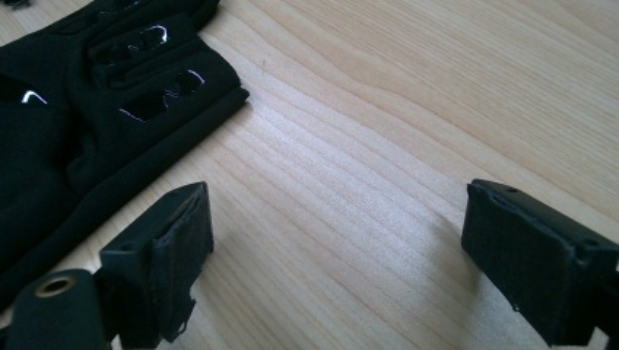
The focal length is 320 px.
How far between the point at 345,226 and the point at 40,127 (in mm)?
110

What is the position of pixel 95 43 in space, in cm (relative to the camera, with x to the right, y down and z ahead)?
(-8.7, -5.4, 12.8)

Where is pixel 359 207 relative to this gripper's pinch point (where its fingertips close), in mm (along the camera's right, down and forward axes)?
(9, 5, -4)

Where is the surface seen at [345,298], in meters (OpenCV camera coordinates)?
(0.011, 0.037, 0.094)

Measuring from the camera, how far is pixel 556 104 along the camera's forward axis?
131 millimetres

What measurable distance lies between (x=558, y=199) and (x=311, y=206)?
8.6 cm

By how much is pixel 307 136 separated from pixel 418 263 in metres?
0.060

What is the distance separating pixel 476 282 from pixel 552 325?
0.036 meters

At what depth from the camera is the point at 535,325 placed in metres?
0.065

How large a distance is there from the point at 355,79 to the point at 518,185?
75 millimetres

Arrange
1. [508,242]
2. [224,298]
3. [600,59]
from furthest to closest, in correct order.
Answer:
1. [600,59]
2. [224,298]
3. [508,242]

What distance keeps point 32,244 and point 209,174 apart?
0.187ft

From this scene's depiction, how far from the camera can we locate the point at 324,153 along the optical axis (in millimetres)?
118

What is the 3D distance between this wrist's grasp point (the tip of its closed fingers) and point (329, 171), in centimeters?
0.8

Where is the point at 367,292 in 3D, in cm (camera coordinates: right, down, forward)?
(1.7, 3.5, 9.5)

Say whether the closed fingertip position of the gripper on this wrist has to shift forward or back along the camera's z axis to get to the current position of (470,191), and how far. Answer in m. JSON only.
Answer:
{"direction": "back", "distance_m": 0.029}

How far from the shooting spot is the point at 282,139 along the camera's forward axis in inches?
4.78

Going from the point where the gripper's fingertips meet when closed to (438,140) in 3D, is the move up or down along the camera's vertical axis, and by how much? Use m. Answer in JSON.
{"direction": "up", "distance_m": 0.020}

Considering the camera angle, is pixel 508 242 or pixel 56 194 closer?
pixel 508 242

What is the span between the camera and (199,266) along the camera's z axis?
0.258ft

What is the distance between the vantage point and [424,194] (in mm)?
111

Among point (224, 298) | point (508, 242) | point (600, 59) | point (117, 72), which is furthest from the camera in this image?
point (600, 59)

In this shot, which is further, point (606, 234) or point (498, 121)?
point (498, 121)

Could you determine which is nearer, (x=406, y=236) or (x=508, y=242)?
(x=508, y=242)

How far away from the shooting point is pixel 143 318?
5.8 cm

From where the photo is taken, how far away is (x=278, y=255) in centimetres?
10.0

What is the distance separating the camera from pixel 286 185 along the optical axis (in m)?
0.112
